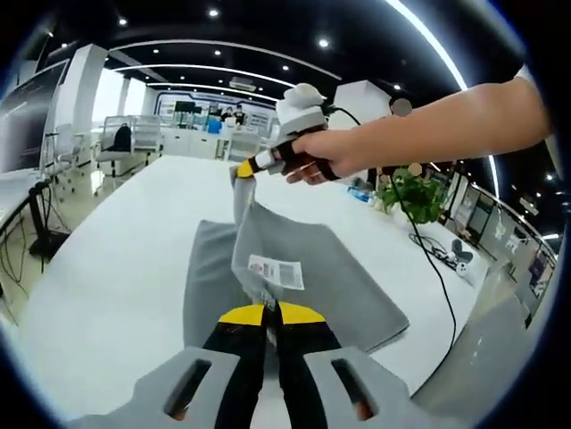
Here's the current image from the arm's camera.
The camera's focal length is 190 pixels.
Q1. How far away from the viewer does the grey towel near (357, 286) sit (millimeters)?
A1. 342 mm.

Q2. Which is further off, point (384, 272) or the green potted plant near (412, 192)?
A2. The green potted plant near (412, 192).

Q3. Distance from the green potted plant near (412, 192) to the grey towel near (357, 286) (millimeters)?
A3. 673 mm.

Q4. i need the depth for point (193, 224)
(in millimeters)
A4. 389 mm.

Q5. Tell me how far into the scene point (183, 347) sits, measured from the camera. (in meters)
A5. 0.157 m.

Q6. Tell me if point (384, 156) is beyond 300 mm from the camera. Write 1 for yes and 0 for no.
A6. 0

